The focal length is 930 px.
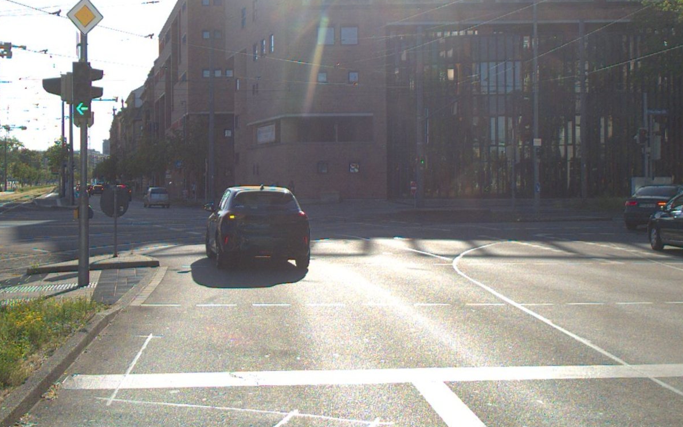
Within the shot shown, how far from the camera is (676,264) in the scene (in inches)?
725

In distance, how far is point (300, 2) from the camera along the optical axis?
71359mm

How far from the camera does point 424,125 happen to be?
62.9 meters

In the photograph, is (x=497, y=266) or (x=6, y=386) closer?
(x=6, y=386)

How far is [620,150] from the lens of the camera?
6908cm

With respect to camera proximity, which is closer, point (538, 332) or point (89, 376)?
point (89, 376)

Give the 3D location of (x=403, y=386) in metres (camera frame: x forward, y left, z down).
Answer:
(7.19, -0.47, 1.26)

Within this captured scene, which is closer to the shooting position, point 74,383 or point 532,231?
point 74,383

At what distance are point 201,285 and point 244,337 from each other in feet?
15.1

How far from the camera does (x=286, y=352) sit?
826 centimetres

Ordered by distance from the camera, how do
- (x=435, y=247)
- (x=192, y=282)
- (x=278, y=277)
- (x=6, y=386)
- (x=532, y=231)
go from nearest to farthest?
(x=6, y=386) < (x=192, y=282) < (x=278, y=277) < (x=435, y=247) < (x=532, y=231)

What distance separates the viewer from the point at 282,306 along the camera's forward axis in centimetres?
1132

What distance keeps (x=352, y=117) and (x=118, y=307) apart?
6346 cm

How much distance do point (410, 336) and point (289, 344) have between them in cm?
134

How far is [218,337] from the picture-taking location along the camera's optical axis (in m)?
8.98

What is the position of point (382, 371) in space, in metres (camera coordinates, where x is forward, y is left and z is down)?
(7.75, -0.34, 1.24)

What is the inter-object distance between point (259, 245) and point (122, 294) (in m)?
4.38

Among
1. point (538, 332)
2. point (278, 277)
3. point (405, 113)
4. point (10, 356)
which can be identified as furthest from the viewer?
point (405, 113)

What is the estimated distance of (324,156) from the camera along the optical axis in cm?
7058

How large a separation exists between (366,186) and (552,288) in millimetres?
57087

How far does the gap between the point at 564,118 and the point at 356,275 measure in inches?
2194

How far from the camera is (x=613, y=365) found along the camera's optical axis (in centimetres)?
804

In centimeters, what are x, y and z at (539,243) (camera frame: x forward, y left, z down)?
(2376, -497, 72)
